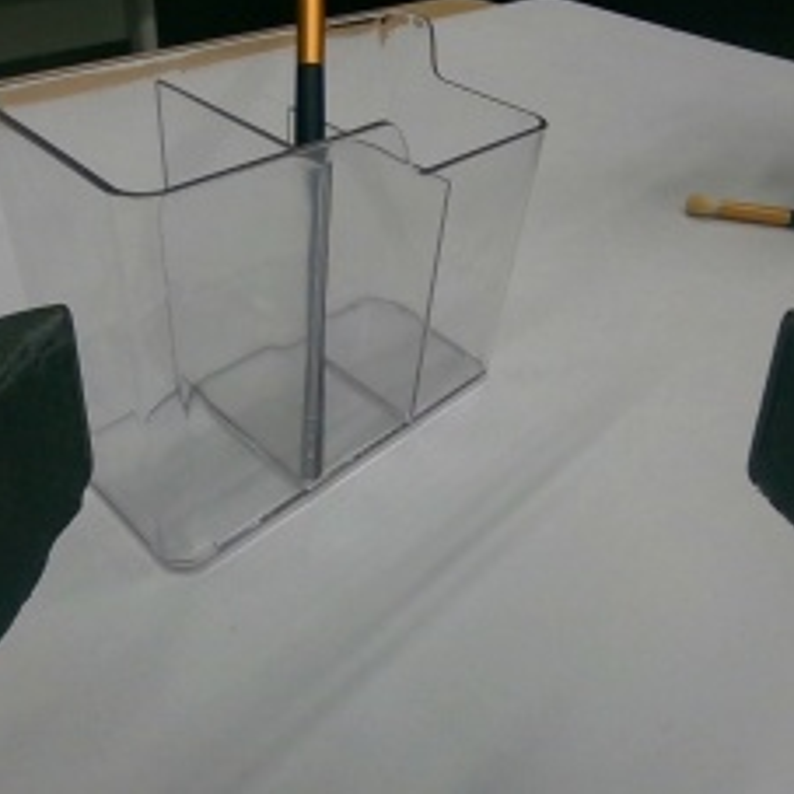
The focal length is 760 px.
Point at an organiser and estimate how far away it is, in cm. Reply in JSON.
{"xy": [278, 274], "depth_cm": 15.3}
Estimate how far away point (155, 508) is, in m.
0.17
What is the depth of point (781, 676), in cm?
17.5
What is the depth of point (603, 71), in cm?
53.0
